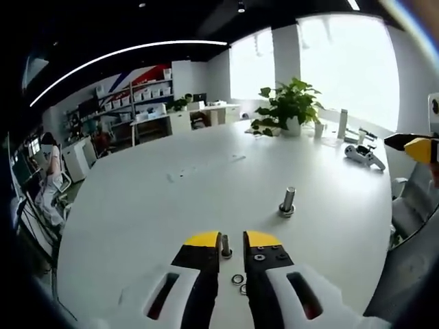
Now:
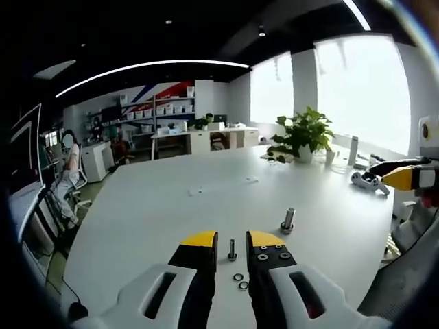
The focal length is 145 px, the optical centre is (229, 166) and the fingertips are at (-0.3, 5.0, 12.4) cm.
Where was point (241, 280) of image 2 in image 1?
[241, 283]
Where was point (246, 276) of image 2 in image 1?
[244, 277]
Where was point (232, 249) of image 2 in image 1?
[226, 246]
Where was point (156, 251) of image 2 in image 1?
[147, 249]
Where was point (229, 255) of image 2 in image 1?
[223, 252]
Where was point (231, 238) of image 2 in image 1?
[224, 233]
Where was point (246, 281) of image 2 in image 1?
[245, 283]
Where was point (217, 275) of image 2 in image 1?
[220, 275]
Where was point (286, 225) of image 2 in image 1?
[285, 208]
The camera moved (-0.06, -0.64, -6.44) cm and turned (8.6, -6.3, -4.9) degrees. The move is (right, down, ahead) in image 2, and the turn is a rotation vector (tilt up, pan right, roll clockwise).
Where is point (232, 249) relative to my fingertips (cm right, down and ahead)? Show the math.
Same point in image 1: (226, 246)
Lens distortion: too large to triangulate
Estimated depth ≈ 24.9 cm
Right of the camera ≈ 0.7 cm
Down from the camera ≈ 16.1 cm
Offset = (right, down, depth) - fingertips = (0.7, 16.1, 24.9) - (-0.3, 5.0, 12.4) = (1.0, 11.1, 12.5) cm
Would the fingertips close on that exact spot? no
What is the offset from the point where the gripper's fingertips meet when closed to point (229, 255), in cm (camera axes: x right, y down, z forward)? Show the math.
Same point in image 1: (223, 252)
Lens distortion: too large to triangulate
Estimated depth ≈ 26.2 cm
Right of the camera ≈ 0.0 cm
Down from the camera ≈ 18.4 cm
Offset = (right, down, depth) - fingertips = (0.0, 18.4, 26.2) - (-0.3, 5.0, 12.4) = (0.3, 13.4, 13.8) cm
Would the fingertips close on that exact spot? no
